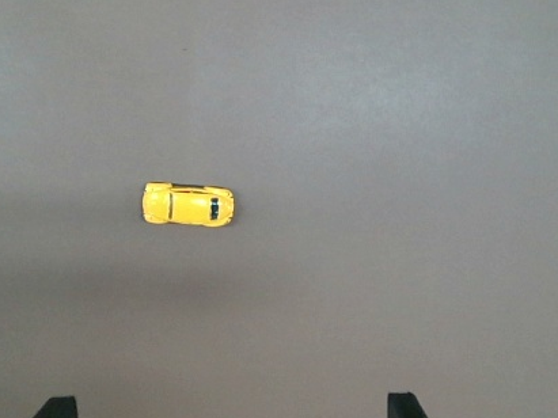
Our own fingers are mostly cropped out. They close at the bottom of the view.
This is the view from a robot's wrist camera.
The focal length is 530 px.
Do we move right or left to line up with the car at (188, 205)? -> From what I can see, left.
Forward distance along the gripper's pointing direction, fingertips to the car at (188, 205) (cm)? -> Still 42.5 centimetres.
